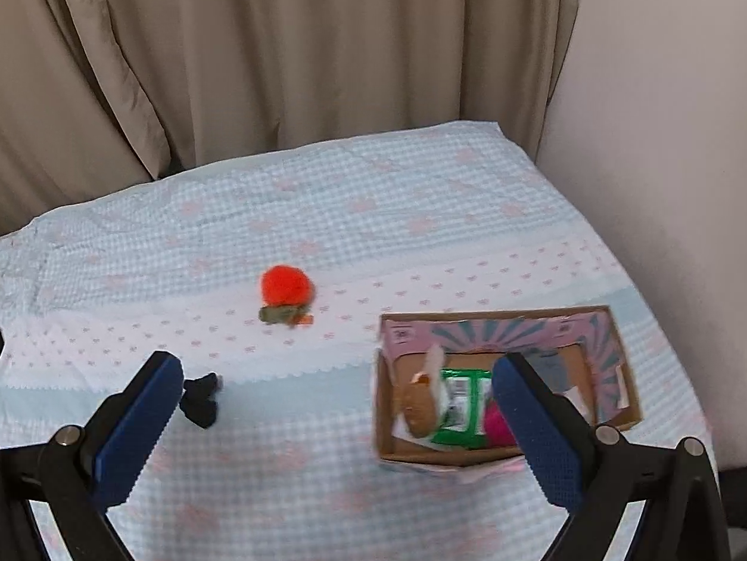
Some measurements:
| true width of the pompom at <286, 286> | 8 cm |
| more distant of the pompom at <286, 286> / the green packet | The pompom |
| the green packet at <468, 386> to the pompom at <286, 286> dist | 29 cm |
